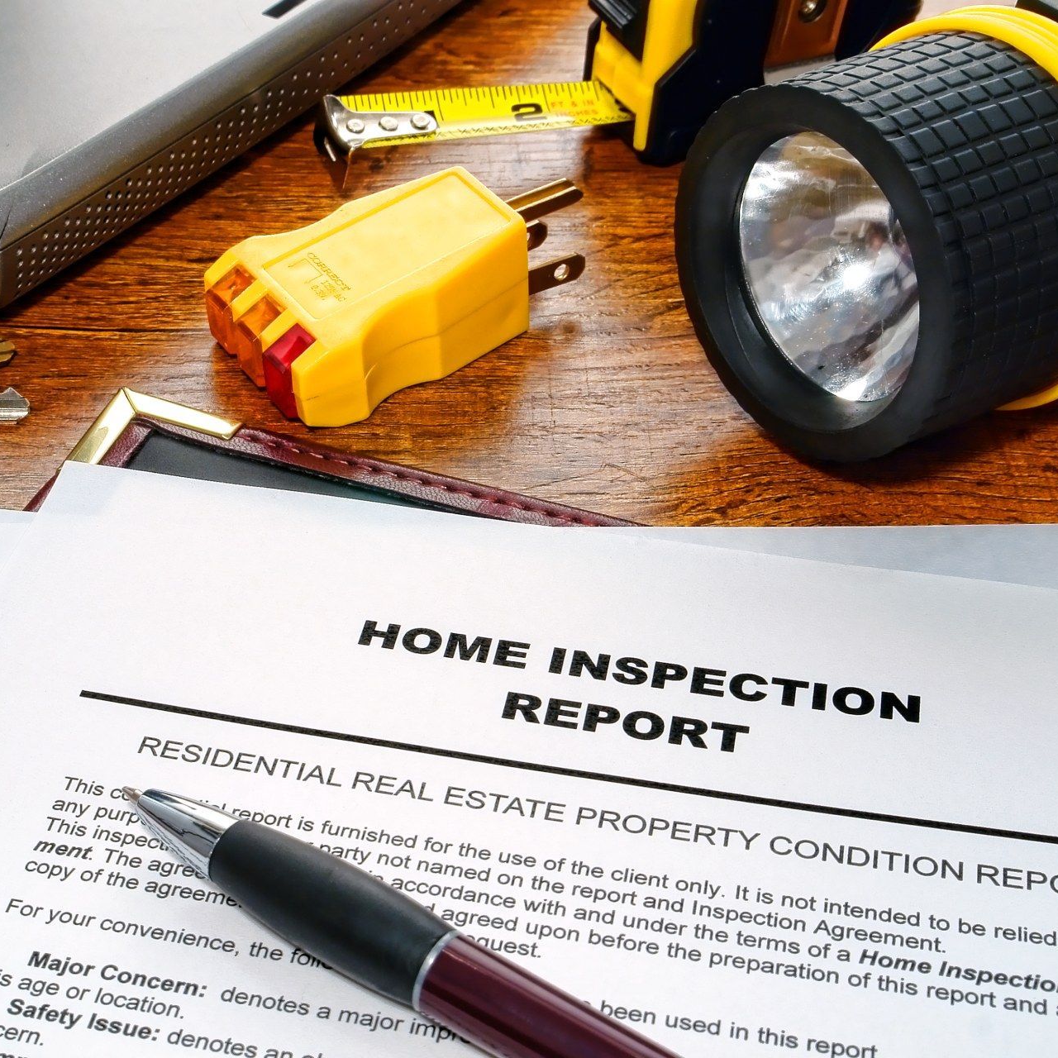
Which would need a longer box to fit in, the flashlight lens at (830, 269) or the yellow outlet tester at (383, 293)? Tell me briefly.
Going with the yellow outlet tester.
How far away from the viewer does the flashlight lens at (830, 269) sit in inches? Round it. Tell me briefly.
Around 15 inches.
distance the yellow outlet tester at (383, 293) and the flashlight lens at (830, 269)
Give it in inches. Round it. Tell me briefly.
Looks like 3 inches.
